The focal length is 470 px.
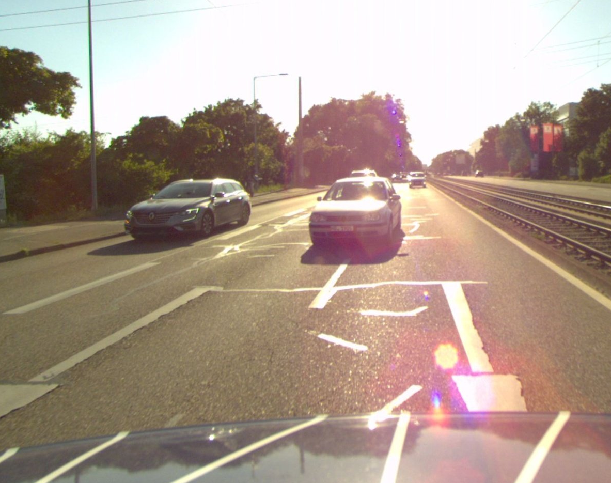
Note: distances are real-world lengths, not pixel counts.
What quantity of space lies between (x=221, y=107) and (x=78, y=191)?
26991 millimetres

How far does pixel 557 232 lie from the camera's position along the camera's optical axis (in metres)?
11.8

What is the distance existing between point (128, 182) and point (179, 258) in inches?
595

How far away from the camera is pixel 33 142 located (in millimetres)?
23133

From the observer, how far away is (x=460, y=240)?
10468 mm

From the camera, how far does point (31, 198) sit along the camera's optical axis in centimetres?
2003

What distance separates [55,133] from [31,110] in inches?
354

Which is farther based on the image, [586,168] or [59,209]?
[586,168]

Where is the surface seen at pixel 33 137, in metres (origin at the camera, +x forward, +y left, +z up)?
(23.28, 11.47, 4.75)

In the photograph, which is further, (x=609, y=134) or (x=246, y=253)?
(x=609, y=134)

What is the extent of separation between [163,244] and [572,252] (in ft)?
31.4

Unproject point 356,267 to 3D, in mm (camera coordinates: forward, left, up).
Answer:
(8400, -987, -443)

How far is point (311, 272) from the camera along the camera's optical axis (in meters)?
8.29

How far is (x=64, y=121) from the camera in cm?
1450

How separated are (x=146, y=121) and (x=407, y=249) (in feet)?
55.4

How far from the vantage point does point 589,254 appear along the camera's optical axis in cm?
809

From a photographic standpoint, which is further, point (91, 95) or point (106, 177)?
point (106, 177)

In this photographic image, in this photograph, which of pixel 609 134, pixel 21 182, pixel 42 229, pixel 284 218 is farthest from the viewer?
pixel 609 134

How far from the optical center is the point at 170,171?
25199 millimetres

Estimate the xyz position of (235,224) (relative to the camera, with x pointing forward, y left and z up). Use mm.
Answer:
(14548, 1853, 560)

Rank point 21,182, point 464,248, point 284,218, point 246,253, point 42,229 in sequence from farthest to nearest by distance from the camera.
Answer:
point 21,182
point 284,218
point 42,229
point 246,253
point 464,248

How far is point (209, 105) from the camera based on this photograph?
42.7 meters

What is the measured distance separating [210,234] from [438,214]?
8.14 meters
